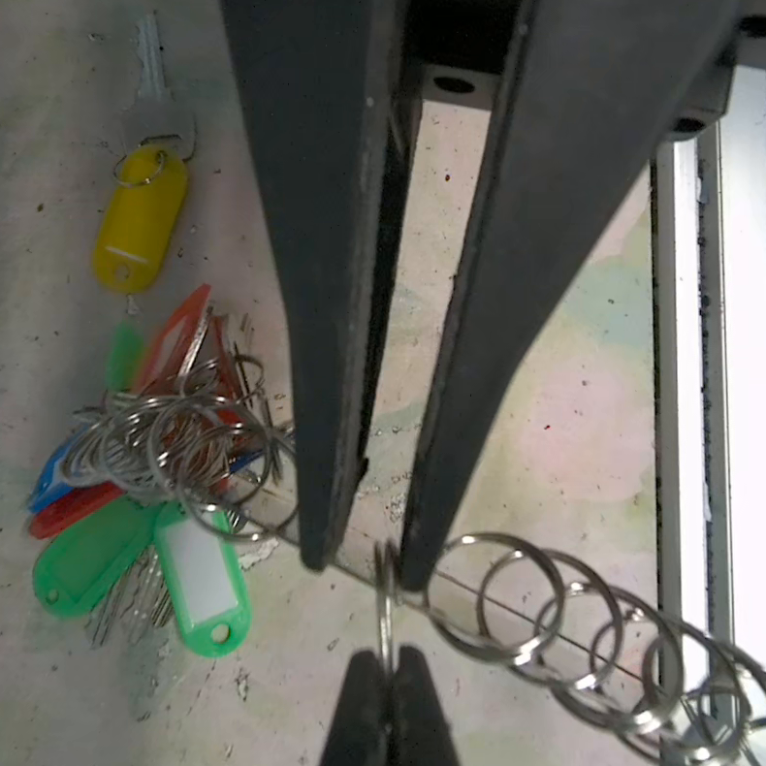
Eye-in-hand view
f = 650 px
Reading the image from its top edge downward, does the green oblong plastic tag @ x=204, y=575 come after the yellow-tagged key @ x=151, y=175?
yes

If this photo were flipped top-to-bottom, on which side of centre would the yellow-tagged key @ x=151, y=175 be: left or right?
left

